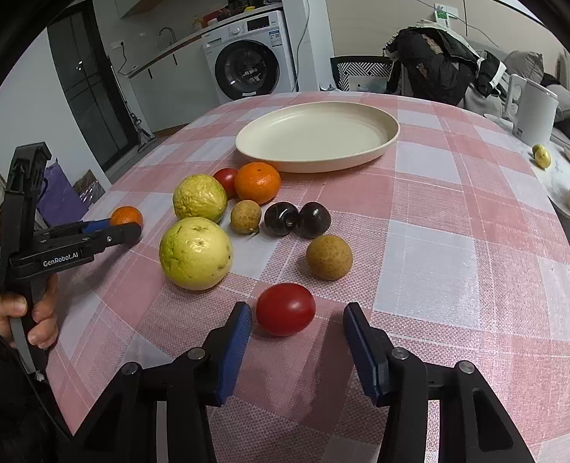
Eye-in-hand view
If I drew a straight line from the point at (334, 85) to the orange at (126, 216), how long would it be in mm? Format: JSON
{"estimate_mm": 2331}
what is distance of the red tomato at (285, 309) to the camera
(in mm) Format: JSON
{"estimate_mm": 114}
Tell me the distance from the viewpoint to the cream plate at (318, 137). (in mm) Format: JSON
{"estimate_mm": 289}
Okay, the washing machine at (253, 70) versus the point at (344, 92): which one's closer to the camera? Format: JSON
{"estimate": "point at (344, 92)"}
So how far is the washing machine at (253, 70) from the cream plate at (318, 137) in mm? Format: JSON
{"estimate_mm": 1788}
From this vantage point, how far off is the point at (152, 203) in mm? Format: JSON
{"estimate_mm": 274}
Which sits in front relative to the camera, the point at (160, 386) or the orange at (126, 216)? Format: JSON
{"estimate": "point at (160, 386)"}
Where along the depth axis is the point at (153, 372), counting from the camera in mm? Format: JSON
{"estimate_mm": 63}
